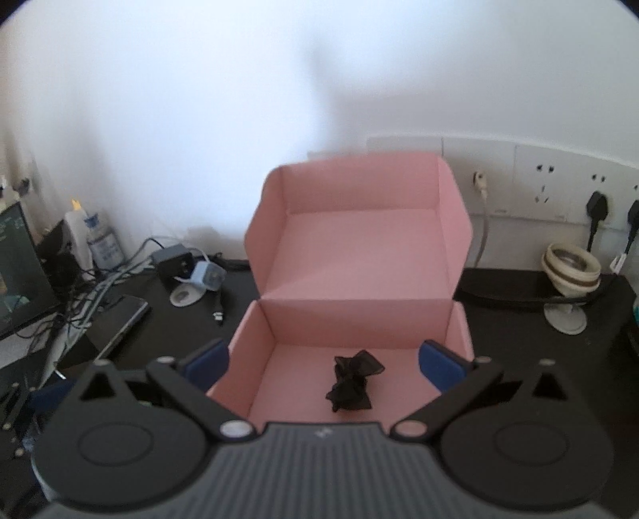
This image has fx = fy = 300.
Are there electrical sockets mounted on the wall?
Yes, there are.
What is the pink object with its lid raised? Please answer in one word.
Box
Between the phone seen at (116, 323) and the bow seen at (354, 383), what's closest to the camera?
That would be the bow.
Find the distance between the pink box seen at (360, 315) and the camera.
Approximately 245 millimeters.
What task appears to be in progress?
Placing or retrieving a small black item in an open container
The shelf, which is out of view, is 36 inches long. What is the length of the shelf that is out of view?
36 inches
